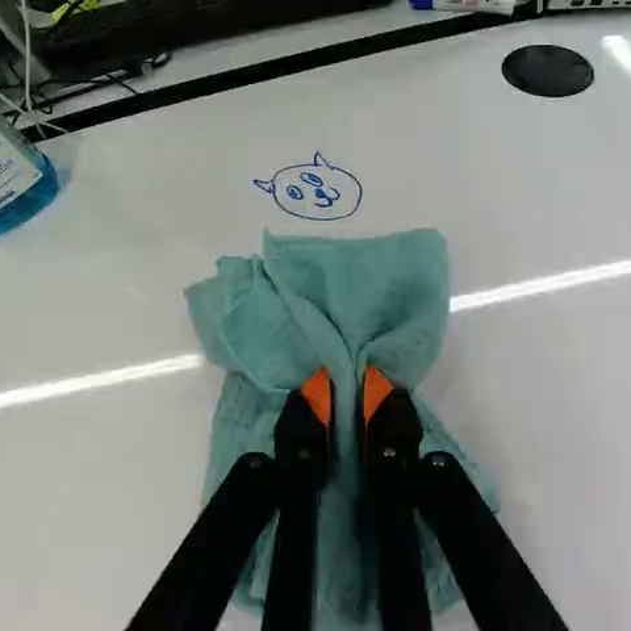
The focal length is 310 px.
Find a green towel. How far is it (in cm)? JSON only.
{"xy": [354, 283], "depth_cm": 17.7}
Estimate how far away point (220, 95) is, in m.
0.35
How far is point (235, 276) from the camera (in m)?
0.19
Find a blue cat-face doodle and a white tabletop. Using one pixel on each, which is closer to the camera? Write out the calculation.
Blue cat-face doodle: at (316, 193), depth ≈ 28.4 cm
White tabletop: at (609, 393), depth ≈ 19.7 cm
Comparison: 19.7 < 28.4
Closer to the camera: white tabletop
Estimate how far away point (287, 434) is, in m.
0.12
